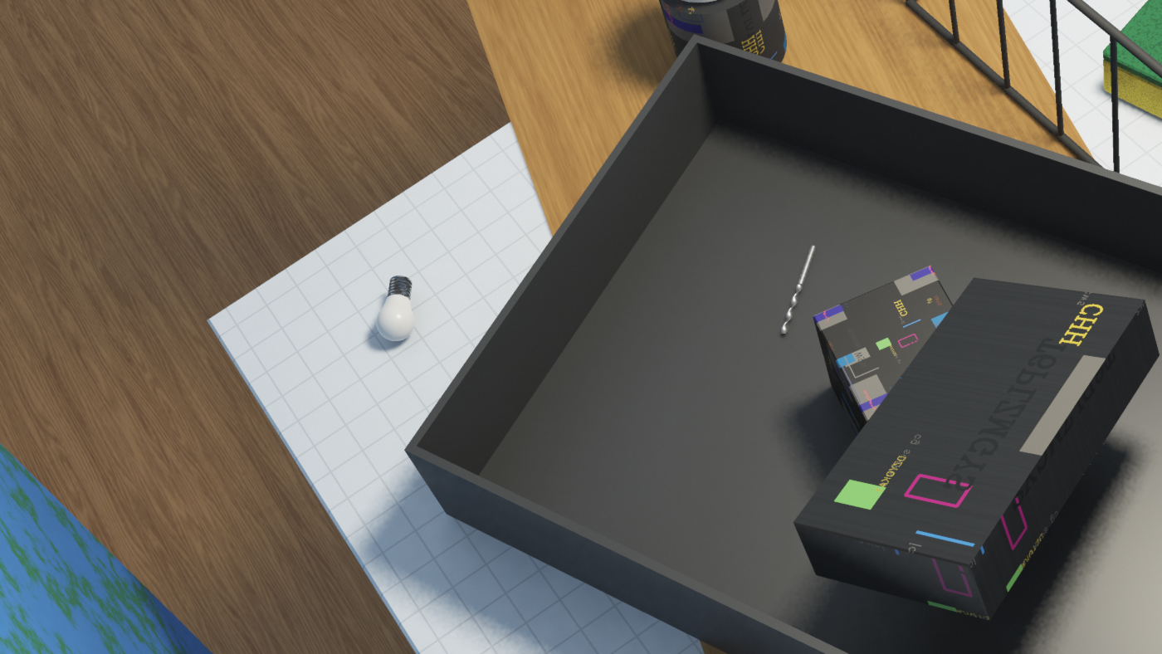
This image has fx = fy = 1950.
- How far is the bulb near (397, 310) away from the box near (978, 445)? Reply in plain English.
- From the bulb near (397, 310) to the box near (978, 445) it is 0.4 m.
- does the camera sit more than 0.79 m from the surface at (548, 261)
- yes
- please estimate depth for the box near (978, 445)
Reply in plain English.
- The distance from the camera to the box near (978, 445) is 0.9 m.
